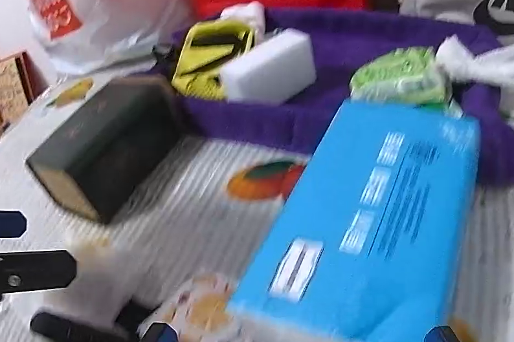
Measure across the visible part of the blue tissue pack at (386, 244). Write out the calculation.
Real size ≈ 8.4 cm
Opposite edges: (280, 213), (457, 266)
Size in pixels = √((457 - 280)² + (266 - 213)²) = 185 px
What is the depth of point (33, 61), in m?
0.726
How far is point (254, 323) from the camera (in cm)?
16.6
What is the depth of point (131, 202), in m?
0.301
